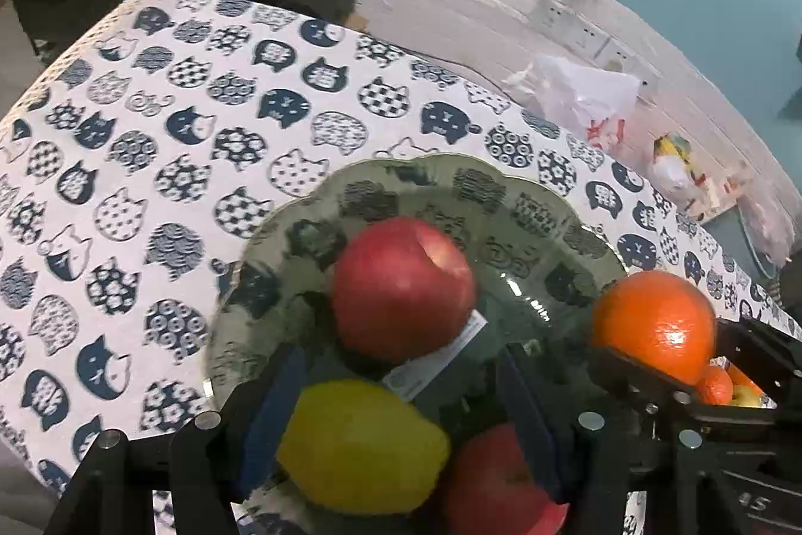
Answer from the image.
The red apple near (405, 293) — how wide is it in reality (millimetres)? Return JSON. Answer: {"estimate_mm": 67}
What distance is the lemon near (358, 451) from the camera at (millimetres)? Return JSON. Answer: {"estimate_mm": 129}
